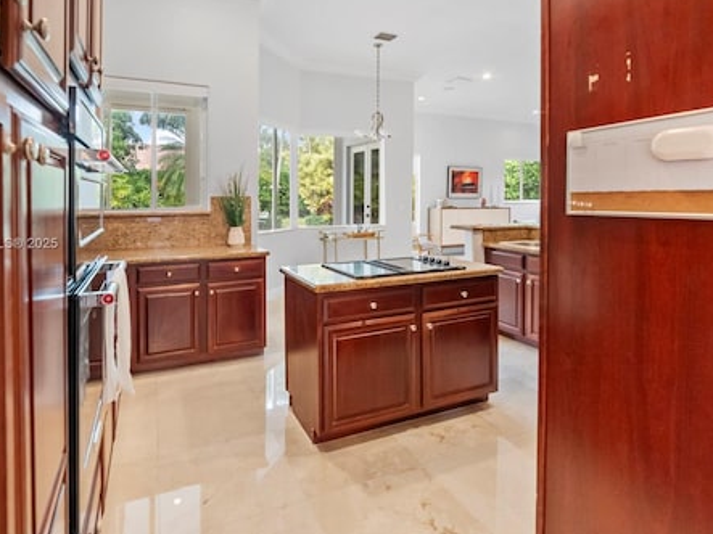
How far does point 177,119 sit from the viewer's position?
439 centimetres

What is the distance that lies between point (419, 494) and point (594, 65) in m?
1.98

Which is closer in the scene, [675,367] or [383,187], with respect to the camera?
[675,367]

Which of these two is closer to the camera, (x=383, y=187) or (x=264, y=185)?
(x=264, y=185)

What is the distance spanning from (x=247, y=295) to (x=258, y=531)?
223 cm

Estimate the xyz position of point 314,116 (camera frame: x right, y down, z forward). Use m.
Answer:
(-0.61, -2.24, 7.15)

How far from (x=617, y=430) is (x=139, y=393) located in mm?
3245

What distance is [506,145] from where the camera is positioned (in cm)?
1210

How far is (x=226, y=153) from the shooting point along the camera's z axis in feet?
14.7

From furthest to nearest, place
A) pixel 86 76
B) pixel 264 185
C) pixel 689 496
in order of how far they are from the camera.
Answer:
1. pixel 264 185
2. pixel 86 76
3. pixel 689 496

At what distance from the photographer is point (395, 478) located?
2445 mm

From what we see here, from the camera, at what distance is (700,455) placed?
2.97 feet

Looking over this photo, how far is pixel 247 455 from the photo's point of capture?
267 cm

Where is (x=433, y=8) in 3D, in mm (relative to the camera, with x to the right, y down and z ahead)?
(803, -2673, 4908)

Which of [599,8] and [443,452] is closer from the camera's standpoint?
[599,8]

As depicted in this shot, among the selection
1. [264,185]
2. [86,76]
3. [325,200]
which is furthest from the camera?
[325,200]

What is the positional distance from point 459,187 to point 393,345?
31.0 feet

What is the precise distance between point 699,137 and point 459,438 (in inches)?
92.1

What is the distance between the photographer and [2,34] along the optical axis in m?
0.72

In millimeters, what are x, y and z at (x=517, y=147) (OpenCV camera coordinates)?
(4116, -3070, 12231)

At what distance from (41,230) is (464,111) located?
1092 centimetres

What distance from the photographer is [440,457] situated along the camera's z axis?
8.67ft

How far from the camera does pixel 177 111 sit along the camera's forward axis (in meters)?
4.37
